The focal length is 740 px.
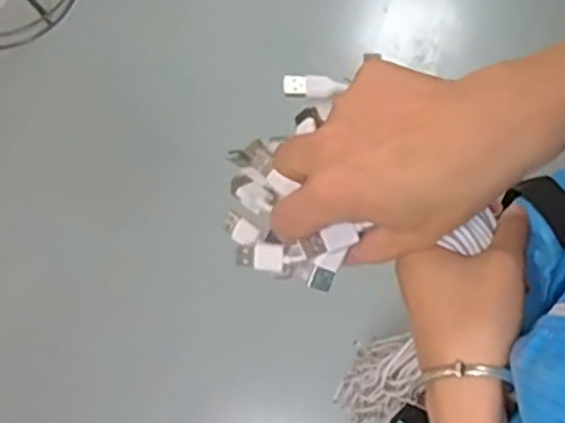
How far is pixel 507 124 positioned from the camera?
0.336 metres

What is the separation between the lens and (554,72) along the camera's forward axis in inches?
13.41

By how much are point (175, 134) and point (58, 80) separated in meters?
0.271

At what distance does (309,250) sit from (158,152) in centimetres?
135.5

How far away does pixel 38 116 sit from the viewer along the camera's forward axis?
1645 millimetres

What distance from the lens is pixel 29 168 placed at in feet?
5.314

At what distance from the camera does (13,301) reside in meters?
1.546

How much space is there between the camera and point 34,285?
156.7 centimetres

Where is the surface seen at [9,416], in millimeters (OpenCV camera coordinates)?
(-503, 378, 1487)

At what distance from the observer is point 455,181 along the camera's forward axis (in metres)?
0.337

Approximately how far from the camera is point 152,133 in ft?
5.592

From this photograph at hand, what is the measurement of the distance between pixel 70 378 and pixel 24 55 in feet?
2.234

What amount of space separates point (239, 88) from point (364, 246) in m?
1.441

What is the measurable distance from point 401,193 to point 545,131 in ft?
0.244

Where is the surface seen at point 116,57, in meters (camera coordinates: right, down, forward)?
(-0.371, -0.352, 1.712)

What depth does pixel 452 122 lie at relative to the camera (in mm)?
338

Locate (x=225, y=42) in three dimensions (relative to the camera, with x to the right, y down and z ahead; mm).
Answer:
(-135, -415, 1808)
